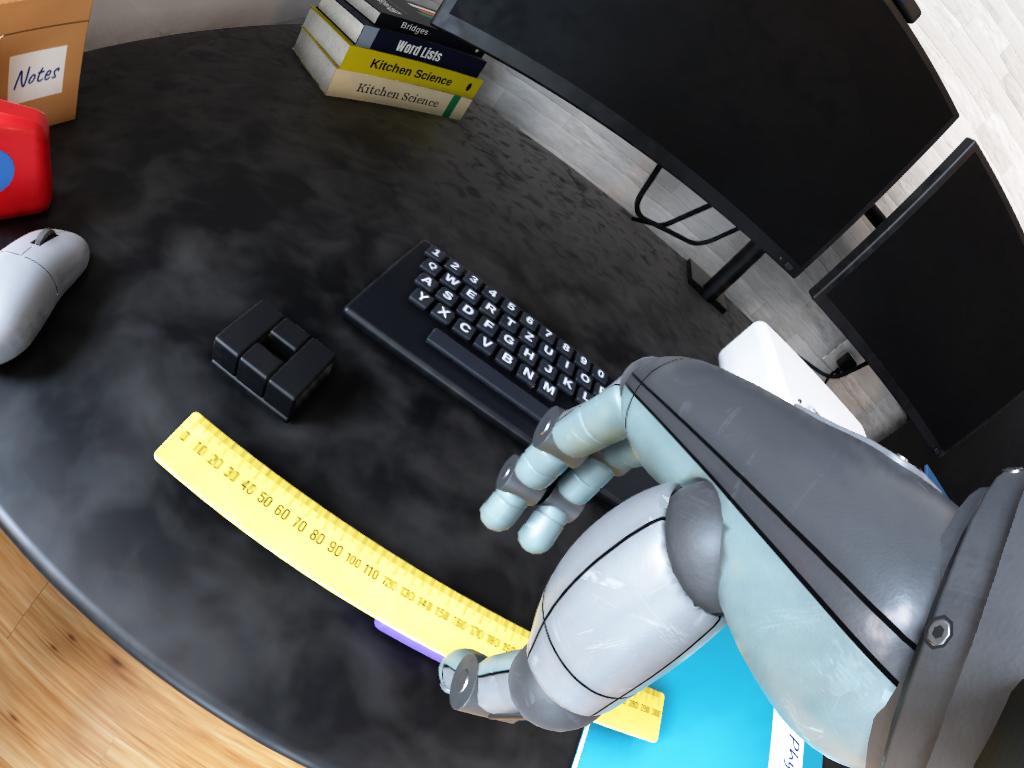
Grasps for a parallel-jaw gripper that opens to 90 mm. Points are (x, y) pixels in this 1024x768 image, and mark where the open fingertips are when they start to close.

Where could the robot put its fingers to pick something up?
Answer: [[208, 339], [311, 426]]

